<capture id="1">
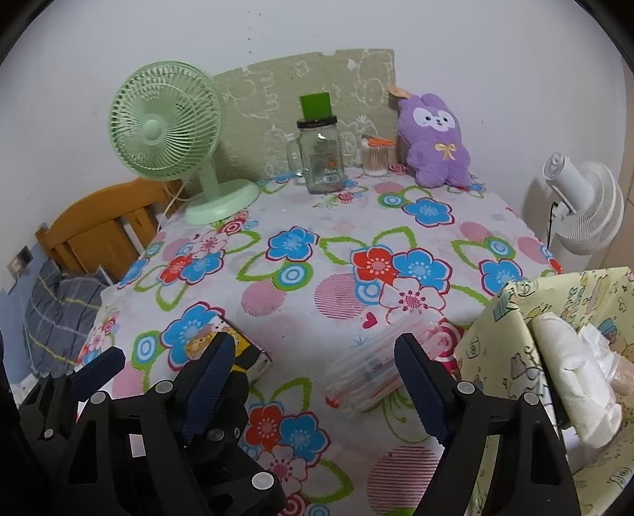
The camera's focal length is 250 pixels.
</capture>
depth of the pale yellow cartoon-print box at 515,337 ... 9.2 centimetres
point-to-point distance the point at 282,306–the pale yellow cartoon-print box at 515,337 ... 21.8 centimetres
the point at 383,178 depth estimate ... 48.2 centimetres
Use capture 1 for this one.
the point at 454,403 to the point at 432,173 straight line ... 43.8 centimetres
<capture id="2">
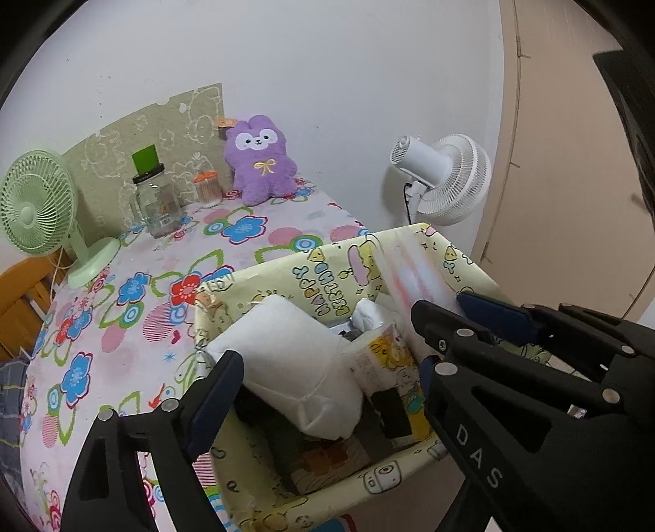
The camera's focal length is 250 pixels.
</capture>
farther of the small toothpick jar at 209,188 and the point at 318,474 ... the small toothpick jar at 209,188
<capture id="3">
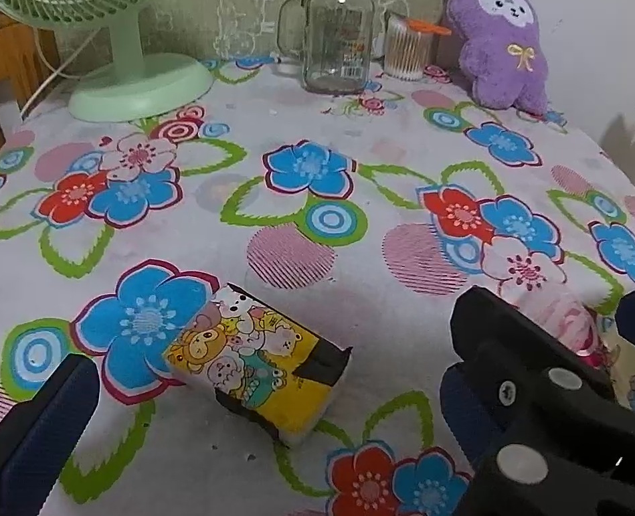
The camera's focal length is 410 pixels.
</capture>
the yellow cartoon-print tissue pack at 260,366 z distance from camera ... 17.1 centimetres
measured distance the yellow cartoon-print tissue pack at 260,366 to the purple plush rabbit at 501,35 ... 47.7 centimetres
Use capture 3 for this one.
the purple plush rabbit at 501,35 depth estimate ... 41.9 centimetres
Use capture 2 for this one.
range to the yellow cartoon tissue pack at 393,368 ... 12.8 centimetres
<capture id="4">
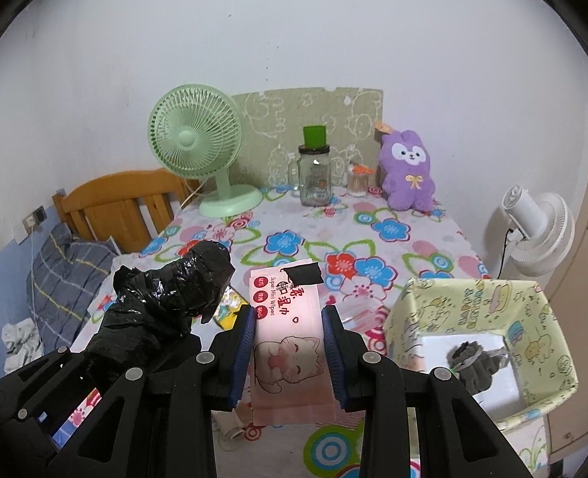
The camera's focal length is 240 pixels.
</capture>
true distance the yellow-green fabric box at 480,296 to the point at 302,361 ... 21.7 centimetres
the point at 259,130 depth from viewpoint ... 61.5 centimetres
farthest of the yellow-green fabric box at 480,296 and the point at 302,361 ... the yellow-green fabric box at 480,296
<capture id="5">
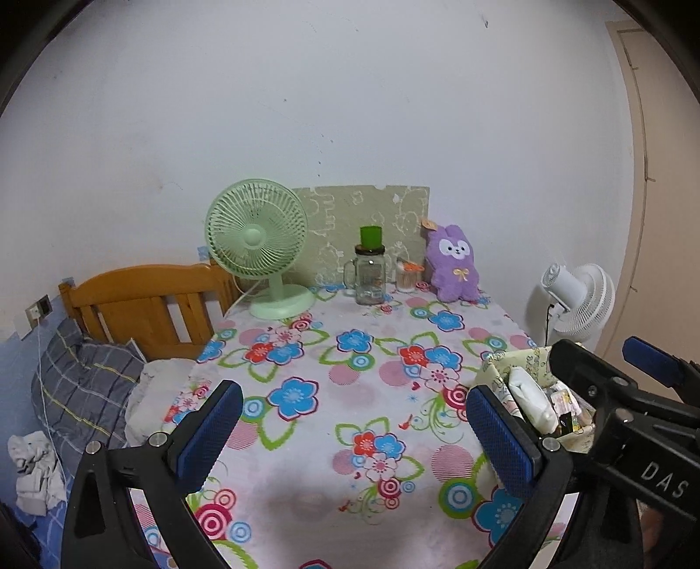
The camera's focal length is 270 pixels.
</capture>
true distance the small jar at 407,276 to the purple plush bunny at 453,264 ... 12.7 centimetres
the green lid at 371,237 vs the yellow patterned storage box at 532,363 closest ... the yellow patterned storage box
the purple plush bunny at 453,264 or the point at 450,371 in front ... the point at 450,371
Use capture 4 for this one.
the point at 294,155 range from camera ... 64.6 centimetres
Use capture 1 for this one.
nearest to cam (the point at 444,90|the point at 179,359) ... the point at 179,359
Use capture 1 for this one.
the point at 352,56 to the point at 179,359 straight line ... 60.6 centimetres
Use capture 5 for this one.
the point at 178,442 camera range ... 6.5 centimetres
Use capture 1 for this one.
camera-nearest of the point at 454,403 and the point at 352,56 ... the point at 454,403
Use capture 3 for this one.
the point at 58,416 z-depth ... 7.9 centimetres
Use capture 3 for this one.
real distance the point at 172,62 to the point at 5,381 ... 40.6 centimetres
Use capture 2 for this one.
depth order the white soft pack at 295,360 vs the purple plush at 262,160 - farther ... the purple plush
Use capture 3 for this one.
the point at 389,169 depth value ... 33.1 centimetres
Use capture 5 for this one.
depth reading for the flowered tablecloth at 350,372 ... 44.9 centimetres
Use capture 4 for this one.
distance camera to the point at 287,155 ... 64.8 centimetres
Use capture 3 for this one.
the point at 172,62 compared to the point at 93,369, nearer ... the point at 93,369
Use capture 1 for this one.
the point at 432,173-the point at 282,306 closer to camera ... the point at 282,306
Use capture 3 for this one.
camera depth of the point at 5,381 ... 16.7 centimetres
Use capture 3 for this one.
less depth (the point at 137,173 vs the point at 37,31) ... the point at 137,173
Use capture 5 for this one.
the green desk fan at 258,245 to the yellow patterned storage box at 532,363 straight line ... 51.4 centimetres
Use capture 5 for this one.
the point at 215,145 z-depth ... 57.8 centimetres
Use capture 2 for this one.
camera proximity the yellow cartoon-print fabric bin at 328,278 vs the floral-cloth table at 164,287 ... the yellow cartoon-print fabric bin
